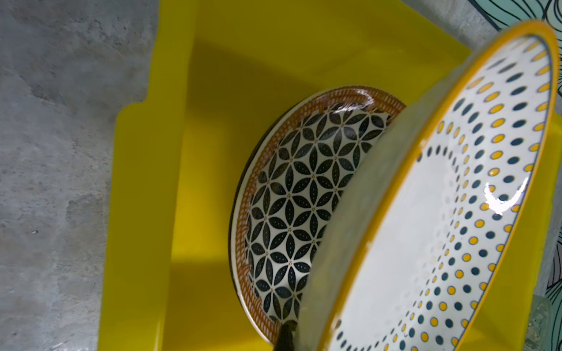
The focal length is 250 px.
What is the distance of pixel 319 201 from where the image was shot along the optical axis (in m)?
0.205

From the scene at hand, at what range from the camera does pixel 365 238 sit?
5.8 centimetres

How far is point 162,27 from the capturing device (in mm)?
86

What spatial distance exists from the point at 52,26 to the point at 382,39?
18.5cm

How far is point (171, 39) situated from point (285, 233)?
143 millimetres

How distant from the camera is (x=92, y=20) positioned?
0.159 meters

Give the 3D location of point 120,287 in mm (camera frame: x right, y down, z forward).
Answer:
(-54, 36, 84)

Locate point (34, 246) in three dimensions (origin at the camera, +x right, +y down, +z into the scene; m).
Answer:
(-0.144, 0.040, 0.151)

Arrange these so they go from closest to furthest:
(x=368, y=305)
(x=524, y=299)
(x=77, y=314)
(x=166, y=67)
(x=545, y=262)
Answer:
(x=166, y=67) → (x=368, y=305) → (x=77, y=314) → (x=524, y=299) → (x=545, y=262)

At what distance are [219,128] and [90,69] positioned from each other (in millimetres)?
78

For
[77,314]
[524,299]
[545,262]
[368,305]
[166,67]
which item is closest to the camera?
[166,67]

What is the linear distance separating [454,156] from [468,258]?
0.090 m

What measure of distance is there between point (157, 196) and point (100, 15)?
0.443ft

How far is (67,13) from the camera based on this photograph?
15.4 centimetres

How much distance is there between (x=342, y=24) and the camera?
138 mm

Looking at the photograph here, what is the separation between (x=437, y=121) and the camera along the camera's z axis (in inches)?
2.46

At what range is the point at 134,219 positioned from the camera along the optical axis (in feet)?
0.280

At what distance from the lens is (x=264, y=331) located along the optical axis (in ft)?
0.517

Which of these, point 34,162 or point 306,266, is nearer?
point 34,162

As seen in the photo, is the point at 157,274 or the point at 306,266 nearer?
the point at 157,274

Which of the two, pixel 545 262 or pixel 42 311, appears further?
pixel 545 262

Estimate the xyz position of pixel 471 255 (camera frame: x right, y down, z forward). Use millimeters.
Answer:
(147, 58, 177)

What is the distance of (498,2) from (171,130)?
46.0 centimetres
